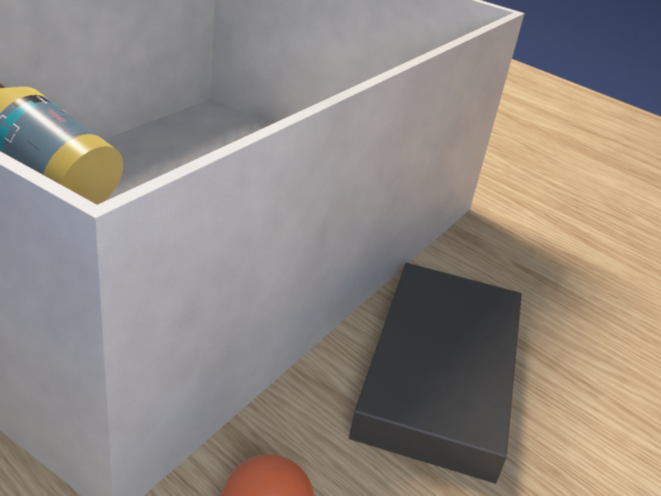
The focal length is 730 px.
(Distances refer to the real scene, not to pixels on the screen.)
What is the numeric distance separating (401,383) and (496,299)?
0.370 ft

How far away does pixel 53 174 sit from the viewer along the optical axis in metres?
0.445

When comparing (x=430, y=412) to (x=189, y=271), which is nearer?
(x=189, y=271)

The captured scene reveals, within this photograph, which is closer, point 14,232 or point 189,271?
point 14,232

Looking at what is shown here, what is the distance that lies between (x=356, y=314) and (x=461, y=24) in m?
0.243

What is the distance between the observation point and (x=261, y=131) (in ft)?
1.051

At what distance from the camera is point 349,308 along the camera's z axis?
0.489 metres

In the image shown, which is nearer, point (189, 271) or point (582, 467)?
point (189, 271)

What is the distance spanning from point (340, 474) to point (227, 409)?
0.070m

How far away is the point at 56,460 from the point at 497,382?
0.792 feet

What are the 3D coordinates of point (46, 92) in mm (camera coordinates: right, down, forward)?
(-223, -123, 574)

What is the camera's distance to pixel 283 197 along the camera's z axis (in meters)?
0.352

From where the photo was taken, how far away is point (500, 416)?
1.316ft

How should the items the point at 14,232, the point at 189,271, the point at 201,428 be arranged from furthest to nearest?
the point at 201,428
the point at 189,271
the point at 14,232

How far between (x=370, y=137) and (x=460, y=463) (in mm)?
183

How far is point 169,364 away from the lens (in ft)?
1.077

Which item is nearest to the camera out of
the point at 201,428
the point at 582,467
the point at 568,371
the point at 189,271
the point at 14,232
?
the point at 14,232

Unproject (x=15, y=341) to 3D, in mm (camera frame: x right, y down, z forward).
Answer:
(-140, 42, 325)

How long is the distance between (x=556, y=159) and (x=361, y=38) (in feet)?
0.827

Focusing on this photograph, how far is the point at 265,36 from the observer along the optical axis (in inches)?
26.57

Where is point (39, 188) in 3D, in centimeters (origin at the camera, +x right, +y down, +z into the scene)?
(-10.5, -2.1, 26.2)

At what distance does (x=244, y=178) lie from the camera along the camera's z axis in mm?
316

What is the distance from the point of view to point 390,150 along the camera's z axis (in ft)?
1.432
